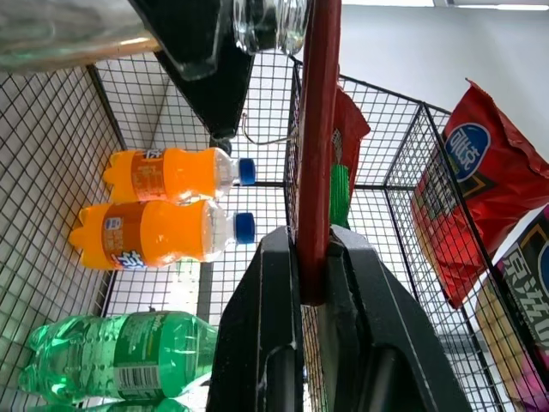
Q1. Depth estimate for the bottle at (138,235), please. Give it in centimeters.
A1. 28.8 centimeters

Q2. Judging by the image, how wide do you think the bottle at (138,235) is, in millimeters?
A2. 58 millimeters

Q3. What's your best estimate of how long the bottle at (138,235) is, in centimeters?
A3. 16.3 centimeters

